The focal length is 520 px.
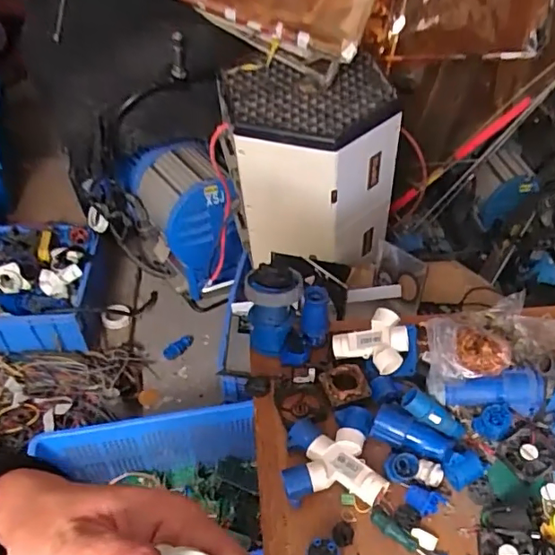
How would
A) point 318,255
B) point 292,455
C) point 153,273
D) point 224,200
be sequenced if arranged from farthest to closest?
point 153,273, point 224,200, point 318,255, point 292,455

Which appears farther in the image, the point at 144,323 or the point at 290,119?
the point at 144,323

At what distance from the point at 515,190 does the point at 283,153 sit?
1.264m

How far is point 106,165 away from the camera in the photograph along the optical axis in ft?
6.384

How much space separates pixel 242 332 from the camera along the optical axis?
150.8cm

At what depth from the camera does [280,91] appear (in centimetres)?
148.0

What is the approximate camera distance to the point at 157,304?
2.141 m

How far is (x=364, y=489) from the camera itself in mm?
796

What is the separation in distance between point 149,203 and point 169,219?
0.087 m

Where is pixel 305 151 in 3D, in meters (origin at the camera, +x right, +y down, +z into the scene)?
(0.077, -0.307, 1.363)

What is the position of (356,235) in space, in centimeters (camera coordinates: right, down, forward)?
(25.6, -12.8, 167.0)

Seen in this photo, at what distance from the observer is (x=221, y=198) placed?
1912 mm

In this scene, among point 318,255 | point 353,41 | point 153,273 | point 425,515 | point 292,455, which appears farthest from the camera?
point 153,273

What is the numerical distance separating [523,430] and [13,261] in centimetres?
178.4

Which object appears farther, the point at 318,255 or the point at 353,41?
the point at 318,255

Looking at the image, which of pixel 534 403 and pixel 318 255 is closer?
pixel 534 403

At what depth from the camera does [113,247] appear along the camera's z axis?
2.359 metres

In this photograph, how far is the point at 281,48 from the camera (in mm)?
1529

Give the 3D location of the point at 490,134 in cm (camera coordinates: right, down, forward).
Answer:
(70.3, -46.2, 171.3)

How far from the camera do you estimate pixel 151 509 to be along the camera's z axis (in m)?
0.208

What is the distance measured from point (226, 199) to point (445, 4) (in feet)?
2.959

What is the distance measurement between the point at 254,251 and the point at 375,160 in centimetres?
50.1

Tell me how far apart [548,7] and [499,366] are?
1.138m
